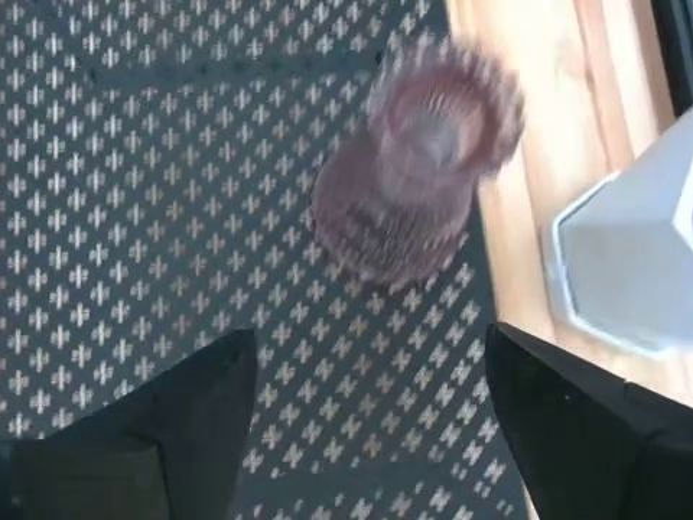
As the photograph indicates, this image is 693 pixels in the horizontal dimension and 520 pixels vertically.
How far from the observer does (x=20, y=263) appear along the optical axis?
0.185 m

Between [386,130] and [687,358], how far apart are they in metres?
0.354

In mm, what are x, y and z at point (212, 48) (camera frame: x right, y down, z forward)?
(-61, -96, 210)

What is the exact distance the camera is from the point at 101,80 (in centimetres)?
20.2

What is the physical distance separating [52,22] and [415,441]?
240 mm

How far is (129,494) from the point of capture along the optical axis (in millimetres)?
49

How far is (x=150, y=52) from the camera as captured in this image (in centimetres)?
20.7

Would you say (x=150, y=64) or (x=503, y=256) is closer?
(x=150, y=64)

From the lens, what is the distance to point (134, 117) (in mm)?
201

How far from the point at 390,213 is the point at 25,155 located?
157 mm

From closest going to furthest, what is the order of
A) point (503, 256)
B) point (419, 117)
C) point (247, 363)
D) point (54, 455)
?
point (54, 455)
point (247, 363)
point (419, 117)
point (503, 256)

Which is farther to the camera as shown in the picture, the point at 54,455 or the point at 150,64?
the point at 150,64

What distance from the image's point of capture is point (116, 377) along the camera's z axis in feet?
0.596

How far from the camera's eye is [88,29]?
0.673 ft

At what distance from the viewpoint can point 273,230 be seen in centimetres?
19.9

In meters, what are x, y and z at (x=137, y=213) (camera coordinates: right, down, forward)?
(-0.088, -0.020, 0.194)

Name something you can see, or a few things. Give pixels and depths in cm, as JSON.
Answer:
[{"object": "white pot", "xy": [660, 237], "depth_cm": 22.9}]

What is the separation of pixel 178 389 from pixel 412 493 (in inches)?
5.79
